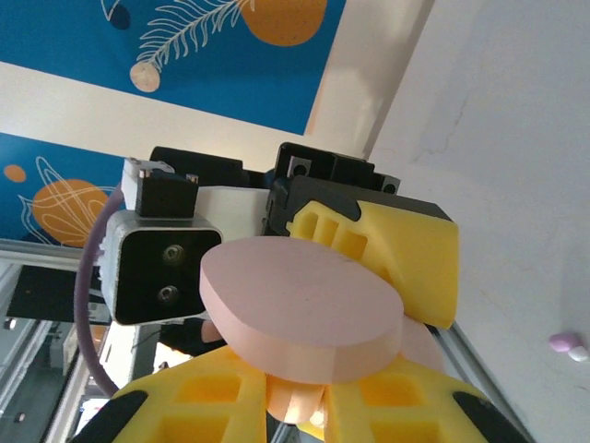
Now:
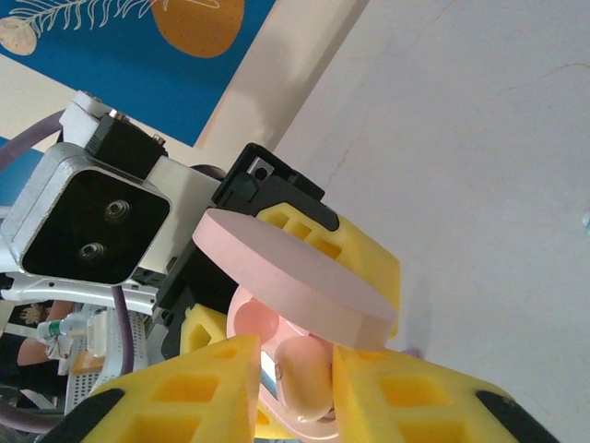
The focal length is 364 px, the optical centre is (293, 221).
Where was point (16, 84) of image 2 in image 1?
[152, 117]
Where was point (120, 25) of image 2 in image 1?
[218, 39]
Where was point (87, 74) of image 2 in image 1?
[200, 92]
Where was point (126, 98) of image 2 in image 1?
[236, 104]
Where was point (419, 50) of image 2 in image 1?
out of view
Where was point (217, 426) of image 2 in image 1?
on the gripper
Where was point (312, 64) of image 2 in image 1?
[413, 14]
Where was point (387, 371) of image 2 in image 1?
on the gripper
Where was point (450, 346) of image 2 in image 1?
out of view
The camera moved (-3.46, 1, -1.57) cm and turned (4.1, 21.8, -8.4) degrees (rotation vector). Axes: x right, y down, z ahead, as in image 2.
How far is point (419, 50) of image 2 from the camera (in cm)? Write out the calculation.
Same point in image 1: out of view, so can't triangulate
Depth by eye ≈ 51.4 cm
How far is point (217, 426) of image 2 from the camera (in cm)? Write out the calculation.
Same point in image 1: it moves with the camera, so can't triangulate
Depth by eye ≈ 5.4 cm
